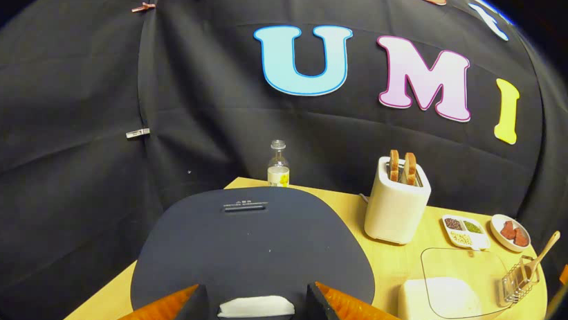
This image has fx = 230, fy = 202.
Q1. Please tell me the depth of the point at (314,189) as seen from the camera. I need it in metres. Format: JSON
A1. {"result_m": 0.747}

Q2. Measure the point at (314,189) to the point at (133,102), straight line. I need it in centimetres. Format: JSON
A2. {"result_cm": 81.9}

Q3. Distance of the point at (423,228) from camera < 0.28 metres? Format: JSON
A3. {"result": false}

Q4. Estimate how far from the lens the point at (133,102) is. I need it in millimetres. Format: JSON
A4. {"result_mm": 737}

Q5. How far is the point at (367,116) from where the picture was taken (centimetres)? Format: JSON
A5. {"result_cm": 68.2}

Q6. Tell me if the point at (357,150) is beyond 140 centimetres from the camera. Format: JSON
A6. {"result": false}

